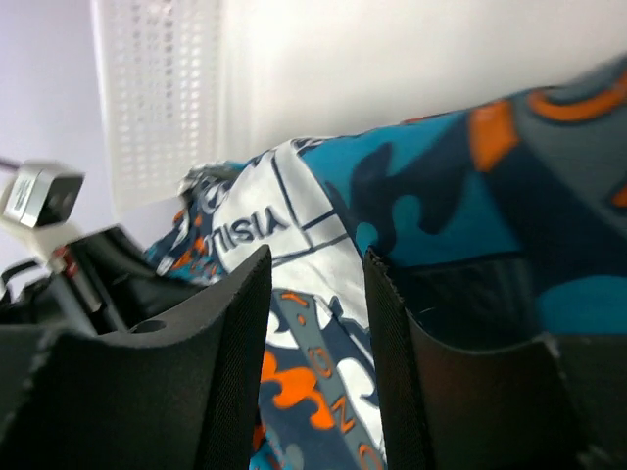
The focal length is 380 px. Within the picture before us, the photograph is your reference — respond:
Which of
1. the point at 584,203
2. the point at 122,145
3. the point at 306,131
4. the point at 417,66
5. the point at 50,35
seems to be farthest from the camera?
the point at 50,35

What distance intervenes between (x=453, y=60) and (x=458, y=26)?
0.42 inches

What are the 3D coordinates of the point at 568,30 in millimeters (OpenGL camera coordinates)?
(68, 55, -103)

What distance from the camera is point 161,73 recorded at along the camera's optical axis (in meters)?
0.358

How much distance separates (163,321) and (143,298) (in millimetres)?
233

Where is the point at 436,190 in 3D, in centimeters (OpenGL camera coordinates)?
(3.4, 1.3, -11.0)

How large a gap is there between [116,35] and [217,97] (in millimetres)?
102

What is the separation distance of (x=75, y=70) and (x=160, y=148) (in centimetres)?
28.9

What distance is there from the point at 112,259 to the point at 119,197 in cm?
10.2

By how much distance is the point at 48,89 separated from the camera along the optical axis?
21.26 inches

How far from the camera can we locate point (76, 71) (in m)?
0.548

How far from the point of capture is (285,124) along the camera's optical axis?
10.47 inches

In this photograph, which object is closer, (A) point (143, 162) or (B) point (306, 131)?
(B) point (306, 131)

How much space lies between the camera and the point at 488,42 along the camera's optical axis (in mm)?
125

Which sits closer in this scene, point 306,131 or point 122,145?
point 306,131

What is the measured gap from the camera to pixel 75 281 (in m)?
0.273

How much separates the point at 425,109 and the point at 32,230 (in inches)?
10.72

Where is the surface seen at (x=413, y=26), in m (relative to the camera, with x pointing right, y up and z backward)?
(0.039, 0.084, -0.153)

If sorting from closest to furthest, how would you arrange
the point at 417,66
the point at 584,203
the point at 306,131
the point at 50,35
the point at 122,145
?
the point at 584,203, the point at 417,66, the point at 306,131, the point at 122,145, the point at 50,35

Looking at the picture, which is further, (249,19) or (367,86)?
(249,19)

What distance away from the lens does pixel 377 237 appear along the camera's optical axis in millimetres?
129

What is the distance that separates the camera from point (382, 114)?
0.173m

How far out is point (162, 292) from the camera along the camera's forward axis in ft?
0.959
